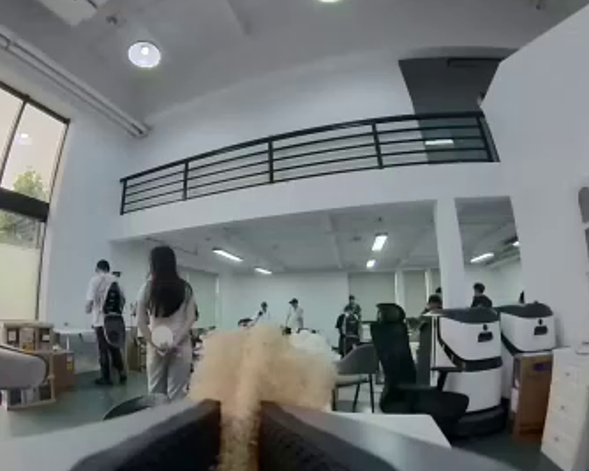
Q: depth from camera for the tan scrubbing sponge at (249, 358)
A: 0.10 meters
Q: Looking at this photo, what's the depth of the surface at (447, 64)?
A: 3.97 meters
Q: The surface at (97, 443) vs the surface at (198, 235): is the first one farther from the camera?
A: no
